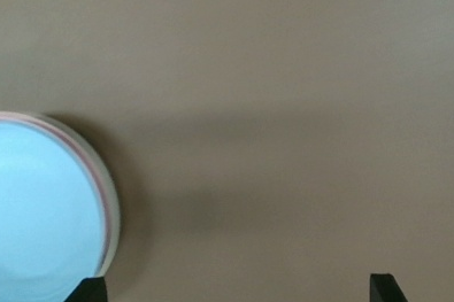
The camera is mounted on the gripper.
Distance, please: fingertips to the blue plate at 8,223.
36.6 centimetres.
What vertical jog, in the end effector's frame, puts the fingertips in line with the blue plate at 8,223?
Down 7.2 centimetres.
